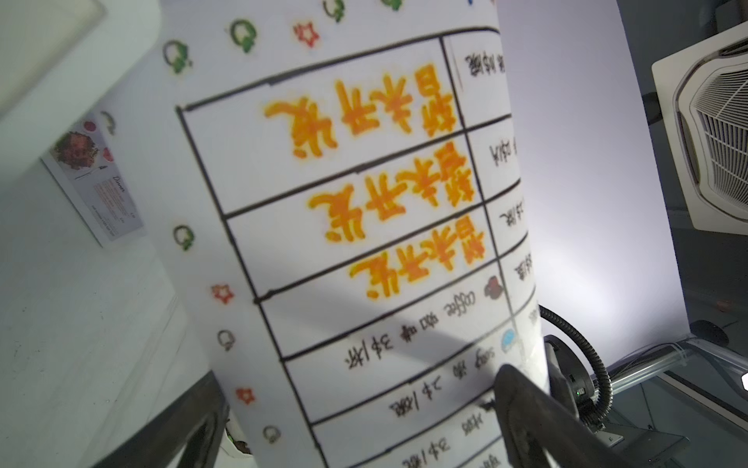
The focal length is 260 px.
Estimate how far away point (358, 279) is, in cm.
8.3
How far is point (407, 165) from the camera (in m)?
0.080
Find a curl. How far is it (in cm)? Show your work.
Location: (343, 202)
Edge pixels: (330, 192), (346, 240)
Size in the image = sqrt((346 - 330)^2 + (240 - 192)^2) = 51 px
Actual size: about 1.4 cm
Depth = focal length * actual size / size in the image = 260 * 1.4 / 51 = 7.1 cm
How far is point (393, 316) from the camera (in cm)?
8.8
